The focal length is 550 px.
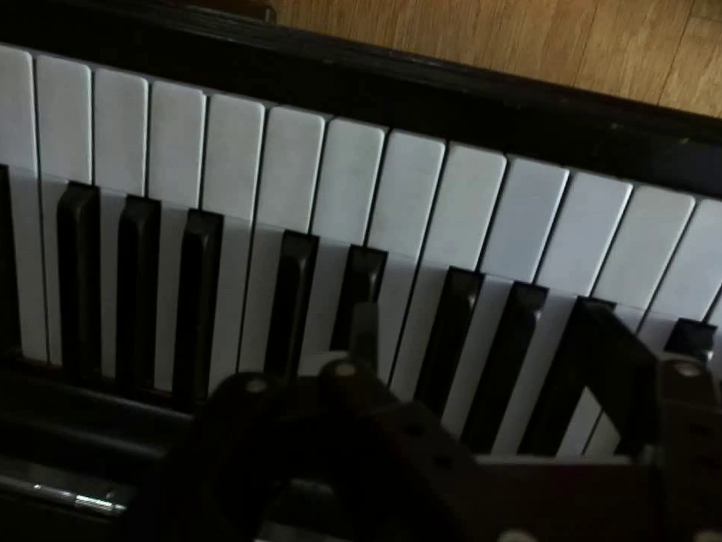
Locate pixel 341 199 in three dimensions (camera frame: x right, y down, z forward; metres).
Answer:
(-0.008, -0.028, 0.221)

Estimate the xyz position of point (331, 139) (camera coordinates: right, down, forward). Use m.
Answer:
(-0.011, -0.050, 0.212)

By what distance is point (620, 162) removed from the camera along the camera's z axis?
0.217m

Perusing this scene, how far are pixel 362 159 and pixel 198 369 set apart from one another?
0.122m

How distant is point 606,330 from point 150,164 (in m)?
0.181

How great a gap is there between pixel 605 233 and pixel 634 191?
0.73 inches

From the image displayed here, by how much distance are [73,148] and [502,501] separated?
0.726 feet

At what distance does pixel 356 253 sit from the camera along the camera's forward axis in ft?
0.743

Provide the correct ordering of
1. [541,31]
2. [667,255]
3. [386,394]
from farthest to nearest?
[541,31] > [667,255] > [386,394]

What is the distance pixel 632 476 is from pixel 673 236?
0.146 m

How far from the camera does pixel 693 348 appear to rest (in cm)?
21.7

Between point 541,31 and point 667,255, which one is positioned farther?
point 541,31

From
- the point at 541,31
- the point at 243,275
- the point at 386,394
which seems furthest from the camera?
the point at 541,31

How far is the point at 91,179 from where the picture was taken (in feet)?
0.763

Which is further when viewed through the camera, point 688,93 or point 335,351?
point 688,93

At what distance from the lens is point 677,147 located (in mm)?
213

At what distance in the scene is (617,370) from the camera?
5.38 inches

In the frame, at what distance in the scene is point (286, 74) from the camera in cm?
22.4

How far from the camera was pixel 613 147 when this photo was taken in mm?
215

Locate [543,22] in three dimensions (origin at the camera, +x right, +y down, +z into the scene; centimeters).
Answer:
(28.4, -38.6, 85.3)

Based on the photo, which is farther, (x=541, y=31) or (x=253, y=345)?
(x=541, y=31)

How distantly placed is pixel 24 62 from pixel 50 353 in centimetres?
13.2

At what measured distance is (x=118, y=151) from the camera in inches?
8.91
